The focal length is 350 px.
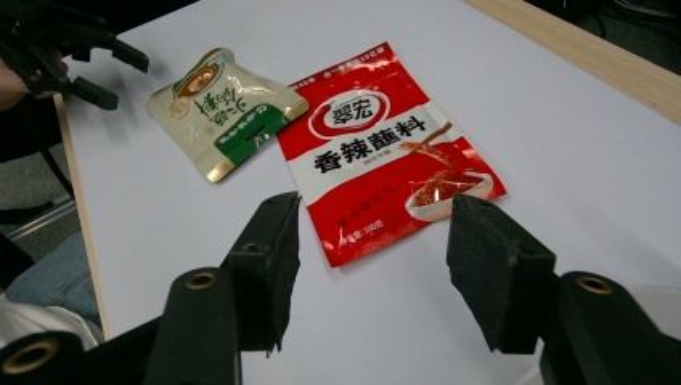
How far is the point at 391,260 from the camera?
0.910ft

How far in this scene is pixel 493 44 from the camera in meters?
0.395

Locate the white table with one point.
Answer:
(562, 137)

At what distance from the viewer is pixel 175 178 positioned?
1.168ft

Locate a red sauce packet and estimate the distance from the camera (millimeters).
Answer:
(389, 151), 318 millimeters

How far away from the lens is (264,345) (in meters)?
0.074

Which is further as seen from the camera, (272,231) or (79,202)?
(79,202)

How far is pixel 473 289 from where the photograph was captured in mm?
85

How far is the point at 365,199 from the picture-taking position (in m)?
0.293

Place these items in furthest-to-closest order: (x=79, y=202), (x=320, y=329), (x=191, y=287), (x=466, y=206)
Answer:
(x=79, y=202)
(x=320, y=329)
(x=466, y=206)
(x=191, y=287)

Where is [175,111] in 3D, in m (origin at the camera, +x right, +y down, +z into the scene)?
(-0.187, -0.093, 0.397)

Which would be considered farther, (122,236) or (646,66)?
(646,66)

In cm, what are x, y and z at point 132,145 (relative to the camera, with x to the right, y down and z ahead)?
(-23.6, -5.4, 39.4)

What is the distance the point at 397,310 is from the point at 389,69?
26.1 centimetres

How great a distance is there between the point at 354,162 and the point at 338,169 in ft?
0.053

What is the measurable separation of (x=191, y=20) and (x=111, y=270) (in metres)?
0.391

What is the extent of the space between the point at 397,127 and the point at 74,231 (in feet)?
4.238

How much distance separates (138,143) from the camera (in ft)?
1.291

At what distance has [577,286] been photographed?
0.214ft
